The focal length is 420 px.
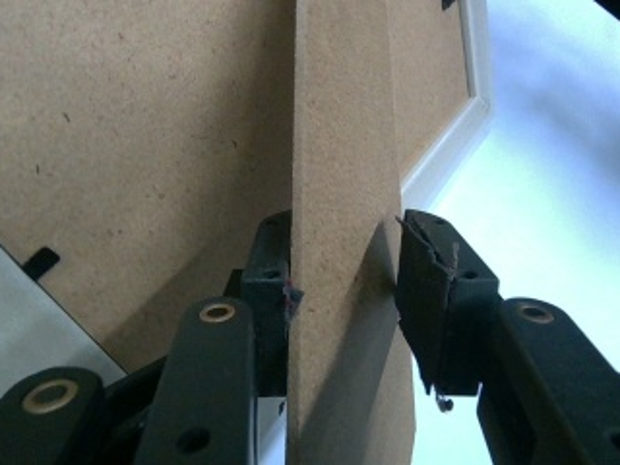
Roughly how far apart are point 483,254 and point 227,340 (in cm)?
18.5

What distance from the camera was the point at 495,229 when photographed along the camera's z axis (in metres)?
0.228

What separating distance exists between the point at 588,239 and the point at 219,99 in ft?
0.768

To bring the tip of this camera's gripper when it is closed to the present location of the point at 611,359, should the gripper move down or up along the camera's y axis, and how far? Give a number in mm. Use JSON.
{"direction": "down", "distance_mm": 59}

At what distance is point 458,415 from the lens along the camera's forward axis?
6.95 inches

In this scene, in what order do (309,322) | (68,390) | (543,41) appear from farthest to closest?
(543,41) → (309,322) → (68,390)

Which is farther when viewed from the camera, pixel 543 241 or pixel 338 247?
pixel 543 241

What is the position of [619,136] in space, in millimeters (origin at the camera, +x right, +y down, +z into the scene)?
(228, -71, 307)

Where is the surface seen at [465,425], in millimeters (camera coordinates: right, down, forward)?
(66, 81, 176)

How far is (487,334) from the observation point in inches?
2.97

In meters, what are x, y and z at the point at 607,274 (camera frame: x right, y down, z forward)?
(0.173, 0.024, 0.242)

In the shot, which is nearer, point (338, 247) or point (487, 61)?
point (338, 247)

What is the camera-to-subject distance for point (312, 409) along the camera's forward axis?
0.073m

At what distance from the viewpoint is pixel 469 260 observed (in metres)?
0.079

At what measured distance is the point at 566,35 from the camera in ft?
1.133

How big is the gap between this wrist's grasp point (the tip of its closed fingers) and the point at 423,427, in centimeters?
9.8

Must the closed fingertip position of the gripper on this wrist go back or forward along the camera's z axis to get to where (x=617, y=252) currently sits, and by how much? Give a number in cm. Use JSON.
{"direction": "forward", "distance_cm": 13.9}

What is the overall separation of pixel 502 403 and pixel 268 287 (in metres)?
0.042

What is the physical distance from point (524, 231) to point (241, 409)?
0.224 metres

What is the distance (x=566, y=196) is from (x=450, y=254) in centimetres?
22.4

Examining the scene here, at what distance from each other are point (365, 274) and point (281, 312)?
0.091 feet

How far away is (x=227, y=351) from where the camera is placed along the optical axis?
0.061 m

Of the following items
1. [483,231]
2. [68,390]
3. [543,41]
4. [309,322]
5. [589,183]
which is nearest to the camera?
[68,390]

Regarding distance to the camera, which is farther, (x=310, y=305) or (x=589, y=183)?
(x=589, y=183)

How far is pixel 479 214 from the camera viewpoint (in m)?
0.229

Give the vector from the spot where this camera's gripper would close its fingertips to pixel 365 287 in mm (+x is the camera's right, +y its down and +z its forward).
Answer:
(2, 5, -19)

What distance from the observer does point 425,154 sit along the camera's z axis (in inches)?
8.91
